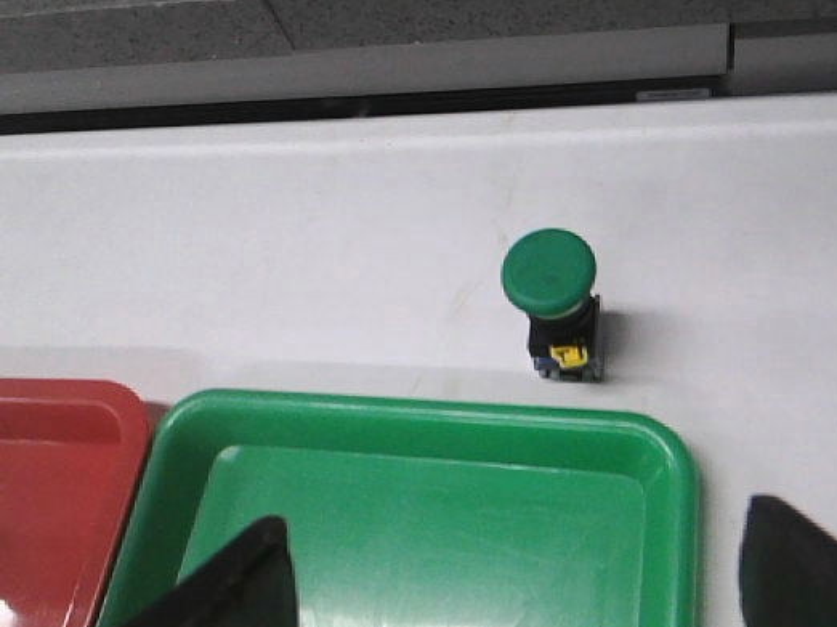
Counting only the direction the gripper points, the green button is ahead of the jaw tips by 204 mm.
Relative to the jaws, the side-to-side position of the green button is 12 mm right.
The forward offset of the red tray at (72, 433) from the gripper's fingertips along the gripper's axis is 266 mm.
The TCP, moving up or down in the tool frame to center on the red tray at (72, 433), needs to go 111 mm down.
